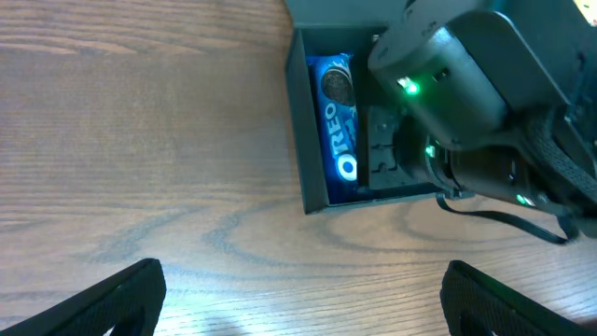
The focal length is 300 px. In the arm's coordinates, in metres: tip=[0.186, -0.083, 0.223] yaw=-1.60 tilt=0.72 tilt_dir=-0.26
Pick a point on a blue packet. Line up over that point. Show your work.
Blue packet: pixel (337, 104)
Where the gripper would land: (257, 251)
Gap right in the picture ≈ 0.076 m
Gap up in the picture ≈ 0.153 m
Picture right, in the arm's axes = (cos(yaw), sin(yaw)) = (cos(-1.60), sin(-1.60)) = (-0.029, -1.000)
Picture up, in the arm's axes = (-sin(yaw), cos(yaw)) = (1.000, -0.029)
Move = gap right × picture right + gap up × picture up = 0.076 × (-0.029, -1.000) + 0.153 × (1.000, -0.029) = (0.151, -0.080) m
Target = tip + move = (0.186, -0.083) + (0.151, -0.080) = (0.337, -0.163) m
Length of the move = √(0.151² + (-0.080)²) = 0.171 m
Lined up before the move (within 0.02 m)? 0.171 ≥ 0.02, so no
